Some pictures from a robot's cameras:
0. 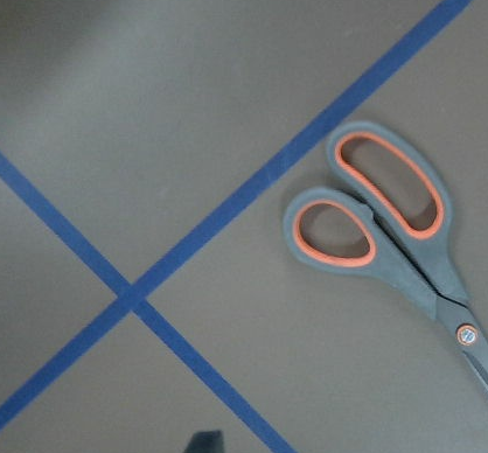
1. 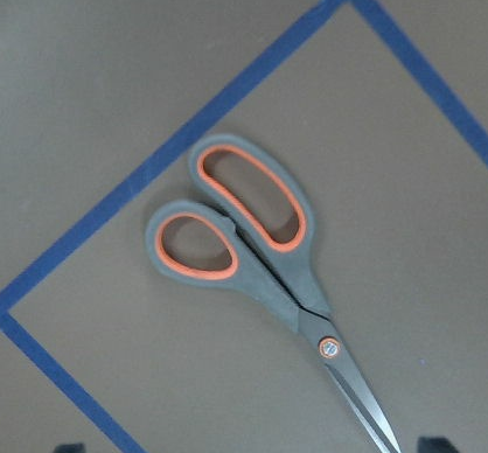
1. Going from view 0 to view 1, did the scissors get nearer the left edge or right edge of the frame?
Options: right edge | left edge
left edge
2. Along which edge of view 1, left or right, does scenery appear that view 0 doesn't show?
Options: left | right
right
